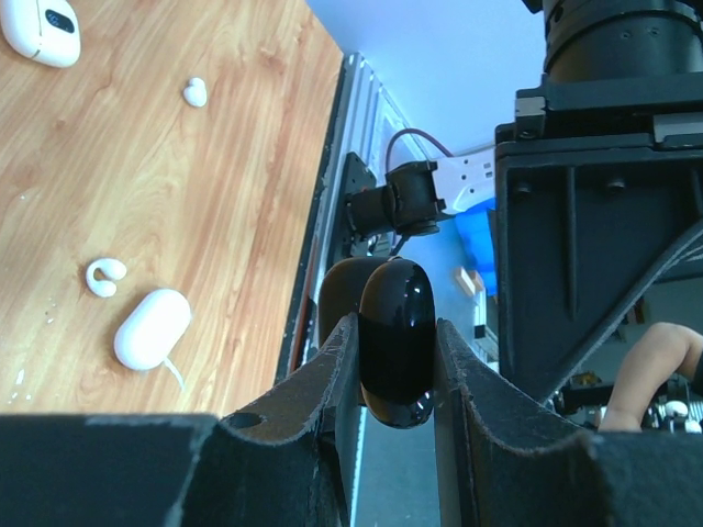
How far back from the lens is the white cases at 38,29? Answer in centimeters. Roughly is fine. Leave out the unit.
34

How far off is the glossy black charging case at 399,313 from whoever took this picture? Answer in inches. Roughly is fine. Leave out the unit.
5

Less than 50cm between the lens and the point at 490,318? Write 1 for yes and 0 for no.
0

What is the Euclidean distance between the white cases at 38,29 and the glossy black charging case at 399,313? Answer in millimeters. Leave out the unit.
350

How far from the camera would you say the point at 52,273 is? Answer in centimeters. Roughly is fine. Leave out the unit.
34

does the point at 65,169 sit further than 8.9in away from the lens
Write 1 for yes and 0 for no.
1

